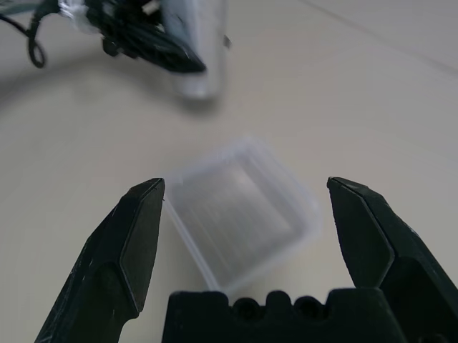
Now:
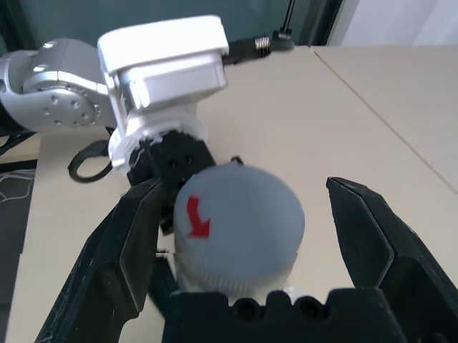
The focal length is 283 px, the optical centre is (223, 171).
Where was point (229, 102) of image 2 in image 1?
hidden
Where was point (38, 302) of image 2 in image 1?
[12, 227]
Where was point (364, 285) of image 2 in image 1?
on the gripper
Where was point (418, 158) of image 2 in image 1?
[359, 30]
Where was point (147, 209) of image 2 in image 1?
on the gripper
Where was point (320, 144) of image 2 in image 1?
[262, 41]
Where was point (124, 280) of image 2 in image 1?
on the gripper
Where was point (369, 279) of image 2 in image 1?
on the gripper
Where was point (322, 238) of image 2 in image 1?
[280, 110]
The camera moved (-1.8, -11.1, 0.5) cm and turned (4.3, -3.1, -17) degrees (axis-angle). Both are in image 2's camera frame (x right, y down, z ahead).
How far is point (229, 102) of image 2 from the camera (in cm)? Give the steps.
Match in image 1: hidden, so can't triangulate
Depth: about 56.0 cm
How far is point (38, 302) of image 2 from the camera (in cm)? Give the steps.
Match in image 1: (12, 227)
Lens distortion: small
With the camera's turn undone = (12, 227) rotated by (-4.3, 3.1, 17) degrees = (23, 186)
Disparity in y = 186 - 302 = -116 px
Pixels from centre = 186 - 171 = 15 px
Depth = (focal length * move down - pixels from centre * move ahead) / disparity = (283 * (-11.1) - 15 * 0.5) / (-116) = (-3141.3 - 7.5) / (-116) = -3148.8 / (-116) = 27.1 cm
